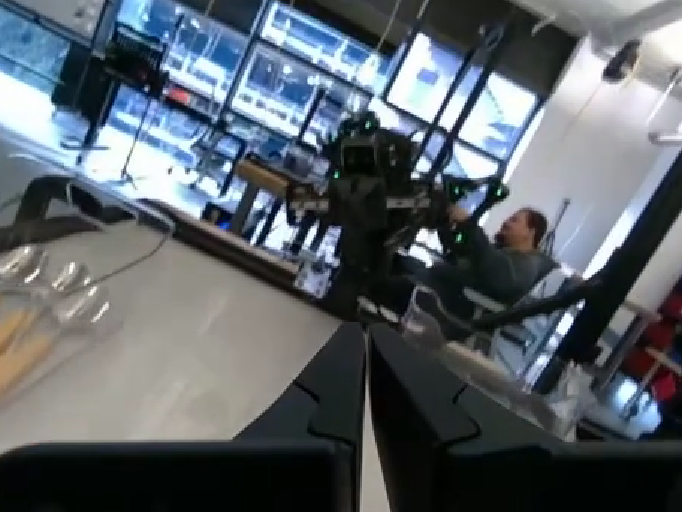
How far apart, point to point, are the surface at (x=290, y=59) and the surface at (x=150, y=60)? About 3.6 feet
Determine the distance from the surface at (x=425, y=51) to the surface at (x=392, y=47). About 0.9 feet
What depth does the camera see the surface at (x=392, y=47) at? About 12.2 feet
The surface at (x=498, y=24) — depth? About 12.3 feet
